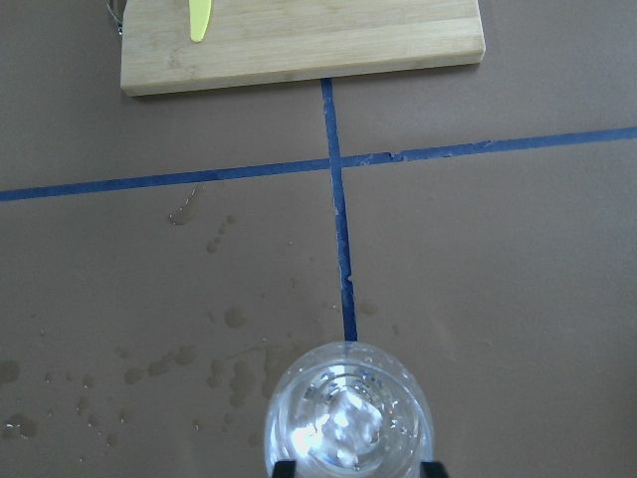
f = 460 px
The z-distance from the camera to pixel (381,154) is 40.6cm.
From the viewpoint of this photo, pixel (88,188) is 41.5cm away.
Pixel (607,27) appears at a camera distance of 42.0cm.
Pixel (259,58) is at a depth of 41.4cm.
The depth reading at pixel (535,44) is 42.0cm.
